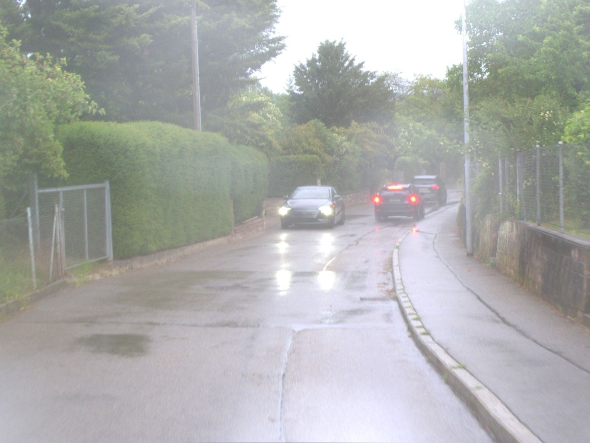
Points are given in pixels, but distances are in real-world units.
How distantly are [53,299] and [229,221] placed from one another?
59.7 feet

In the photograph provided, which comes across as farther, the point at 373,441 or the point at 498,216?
the point at 498,216

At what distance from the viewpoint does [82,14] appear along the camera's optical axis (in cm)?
3784

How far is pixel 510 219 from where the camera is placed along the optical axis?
21.4m

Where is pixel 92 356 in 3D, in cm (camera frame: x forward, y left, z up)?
(1134, 183, -120)

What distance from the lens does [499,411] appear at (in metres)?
8.29

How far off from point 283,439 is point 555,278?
326 inches

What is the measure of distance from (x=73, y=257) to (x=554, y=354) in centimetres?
1032

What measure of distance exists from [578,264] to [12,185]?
34.6 ft

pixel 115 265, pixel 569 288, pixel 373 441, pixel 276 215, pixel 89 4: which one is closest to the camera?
pixel 373 441

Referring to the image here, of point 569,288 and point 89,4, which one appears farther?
point 89,4

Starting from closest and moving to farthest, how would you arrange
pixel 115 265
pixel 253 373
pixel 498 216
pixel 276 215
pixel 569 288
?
1. pixel 253 373
2. pixel 569 288
3. pixel 115 265
4. pixel 498 216
5. pixel 276 215

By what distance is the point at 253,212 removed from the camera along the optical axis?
128 feet

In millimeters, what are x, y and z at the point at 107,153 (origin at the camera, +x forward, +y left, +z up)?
(23610, 3517, 1273)

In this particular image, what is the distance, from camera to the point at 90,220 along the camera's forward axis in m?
23.8

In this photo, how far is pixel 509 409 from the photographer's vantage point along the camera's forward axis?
8202mm

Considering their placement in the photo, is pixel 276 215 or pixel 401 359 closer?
pixel 401 359

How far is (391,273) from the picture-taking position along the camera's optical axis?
2115 centimetres

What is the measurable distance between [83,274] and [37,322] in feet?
20.1

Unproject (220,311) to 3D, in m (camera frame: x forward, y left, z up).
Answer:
(15.22, 0.90, -1.08)

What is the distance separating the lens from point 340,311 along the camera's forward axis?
50.3ft

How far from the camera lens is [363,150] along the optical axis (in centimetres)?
6329

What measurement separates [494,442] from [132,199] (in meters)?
16.8
